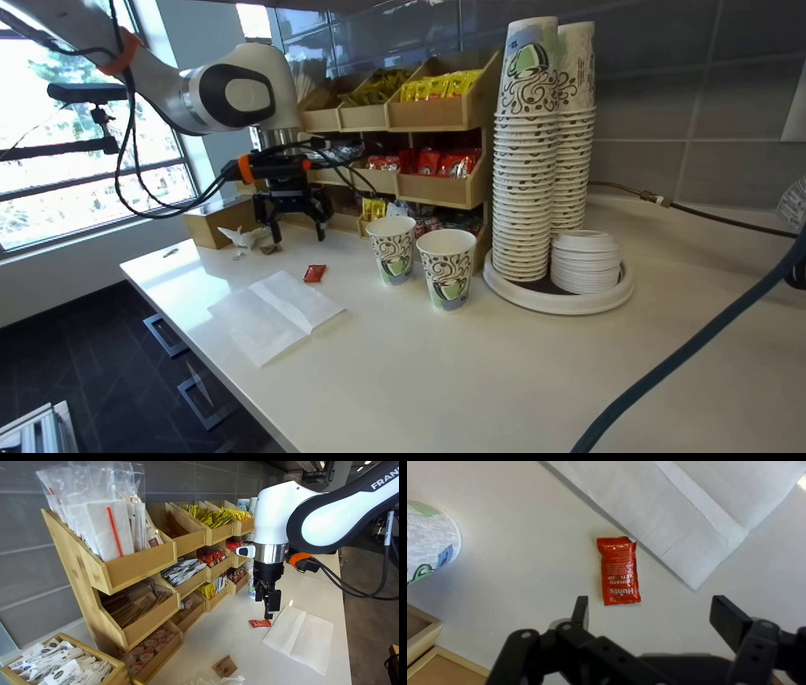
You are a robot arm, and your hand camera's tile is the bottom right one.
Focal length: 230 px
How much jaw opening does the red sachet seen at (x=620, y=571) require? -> 0.034 m.
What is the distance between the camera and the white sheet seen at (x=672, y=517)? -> 0.214 m.
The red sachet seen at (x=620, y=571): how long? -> 0.067 m.
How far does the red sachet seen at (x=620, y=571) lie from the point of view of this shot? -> 0.222 m.
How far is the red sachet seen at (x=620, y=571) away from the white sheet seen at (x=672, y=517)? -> 0.070 m.
